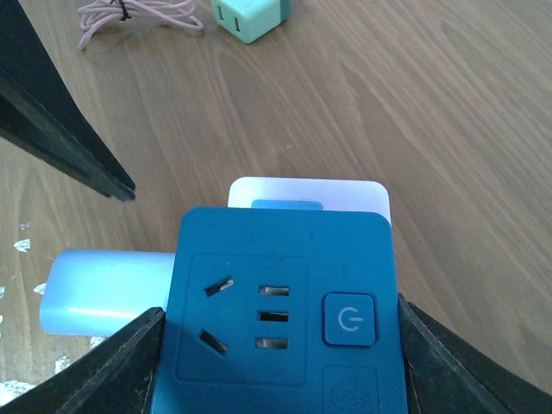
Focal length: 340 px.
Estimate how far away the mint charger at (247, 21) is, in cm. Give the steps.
Real span ~ 4.9 cm
Edges: (216, 21), (282, 21)
Span in pixels = 282 - 216 = 66 px
Distance = focal length * real span / span in pixels = 340 * 4.9 / 66 = 25.2 cm
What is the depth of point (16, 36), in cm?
8.7
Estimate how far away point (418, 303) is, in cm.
17.1
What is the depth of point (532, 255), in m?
0.181
